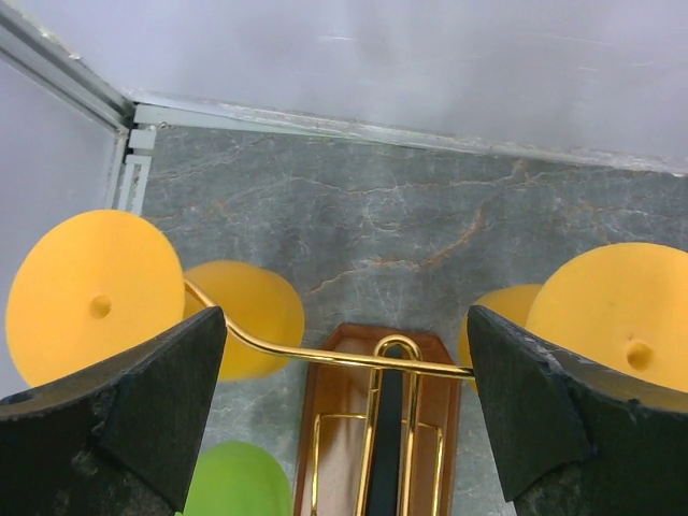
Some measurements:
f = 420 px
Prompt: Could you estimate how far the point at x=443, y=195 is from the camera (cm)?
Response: about 40.2 centimeters

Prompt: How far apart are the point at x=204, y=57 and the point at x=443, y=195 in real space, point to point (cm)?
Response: about 24.3 centimeters

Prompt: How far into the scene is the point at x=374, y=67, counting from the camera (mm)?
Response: about 312 millimeters

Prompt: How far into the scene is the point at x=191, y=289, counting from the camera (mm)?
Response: about 162 millimeters

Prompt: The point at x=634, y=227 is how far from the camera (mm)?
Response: about 379 millimeters

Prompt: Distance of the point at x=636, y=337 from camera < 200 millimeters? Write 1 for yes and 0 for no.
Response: 1

